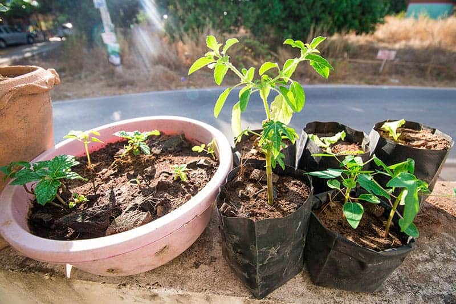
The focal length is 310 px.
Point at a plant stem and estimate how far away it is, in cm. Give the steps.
Pixel: (269, 178)
Edges: (268, 149), (271, 205)
Span in pixels = √((271 − 268)² + (205 − 149)²) = 56 px
Physical span ≈ 8.0 cm
Depth = focal length × physical span / span in pixels = 310 × 8.0 / 56 = 44.3 cm
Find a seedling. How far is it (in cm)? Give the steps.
Pixel: (265, 87)
Edges: (235, 38), (272, 203)
Span in pixels = √((272 − 235)² + (203 − 38)²) = 169 px
Physical span ≈ 21.7 cm
Depth = focal length × physical span / span in pixels = 310 × 21.7 / 169 = 39.8 cm
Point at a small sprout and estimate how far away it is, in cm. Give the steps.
Pixel: (137, 141)
Edges: (115, 135), (159, 134)
Span in pixels = √((159 − 115)² + (135 − 134)²) = 44 px
Physical span ≈ 8.4 cm
Depth = focal length × physical span / span in pixels = 310 × 8.4 / 44 = 59.2 cm
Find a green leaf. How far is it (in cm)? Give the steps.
Pixel: (327, 173)
Edges: (307, 173), (341, 173)
Span in pixels = 341 − 307 = 34 px
Physical span ≈ 4.6 cm
Depth = focal length × physical span / span in pixels = 310 × 4.6 / 34 = 41.9 cm
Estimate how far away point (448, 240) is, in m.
0.541
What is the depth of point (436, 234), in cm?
55.3
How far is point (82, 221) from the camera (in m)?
0.450
